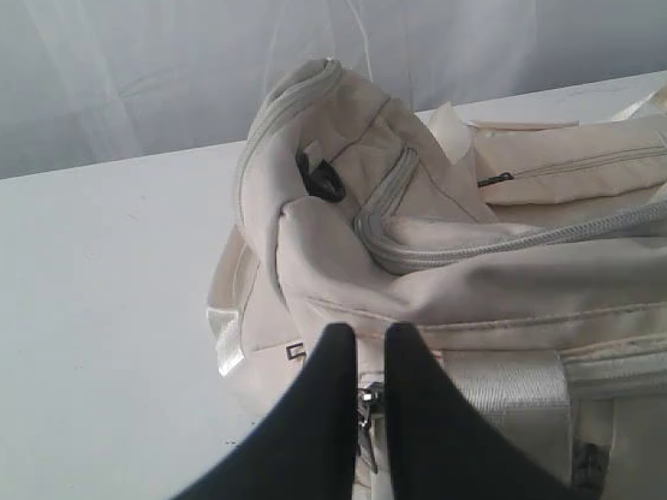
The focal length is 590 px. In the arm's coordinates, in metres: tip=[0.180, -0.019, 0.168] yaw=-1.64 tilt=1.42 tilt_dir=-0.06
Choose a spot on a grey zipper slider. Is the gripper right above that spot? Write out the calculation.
Grey zipper slider: pixel (370, 396)
Going straight down, the gripper lands: below the image
Error right in the image ≈ -0.002 m
Error up in the image ≈ 0.059 m
Image right, in the arm's axes = (cos(yaw), sin(yaw)) = (cos(-1.64), sin(-1.64)) = (-0.069, -0.998)
Image up, in the arm's axes = (-sin(yaw), cos(yaw)) = (0.998, -0.069)
Move = error right × image right + error up × image up = -0.002 × (-0.069, -0.998) + 0.059 × (0.998, -0.069) = (0.059, -0.002) m
Target = tip + move = (0.180, -0.019) + (0.059, -0.002) = (0.239, -0.021) m
Distance to move = √(0.059² + (-0.002)²) = 0.059 m
Lined up (within 0.02 m)? 0.059 ≥ 0.02, so no
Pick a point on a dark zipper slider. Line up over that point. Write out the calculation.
Dark zipper slider: pixel (501, 177)
Going straight down, the gripper lands: below the image
Error right in the image ≈ 0.114 m
Error up in the image ≈ 0.373 m
Image right, in the arm's axes = (cos(yaw), sin(yaw)) = (cos(-1.64), sin(-1.64)) = (-0.069, -0.998)
Image up, in the arm's axes = (-sin(yaw), cos(yaw)) = (0.998, -0.069)
Move = error right × image right + error up × image up = 0.114 × (-0.069, -0.998) + 0.373 × (0.998, -0.069) = (0.364, -0.140) m
Target = tip + move = (0.180, -0.019) + (0.364, -0.140) = (0.544, -0.159) m
Distance to move = √(0.364² + (-0.140)²) = 0.390 m
Lined up already (within 0.02 m)? 0.390 ≥ 0.02, so no
